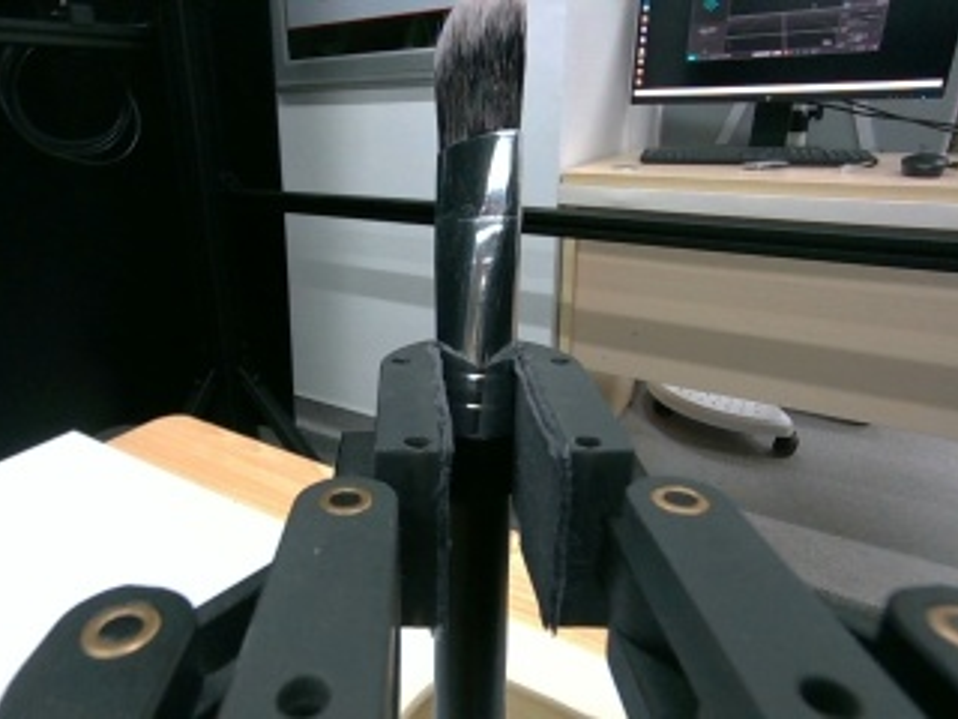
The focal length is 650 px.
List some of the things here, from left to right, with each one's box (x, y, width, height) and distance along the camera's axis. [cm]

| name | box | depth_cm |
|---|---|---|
| wooden desk | [111, 416, 494, 240] | 54.3 |
| black keyboard | [641, 144, 236, 24] | 129.9 |
| black computer mouse | [901, 153, 48, 24] | 108.2 |

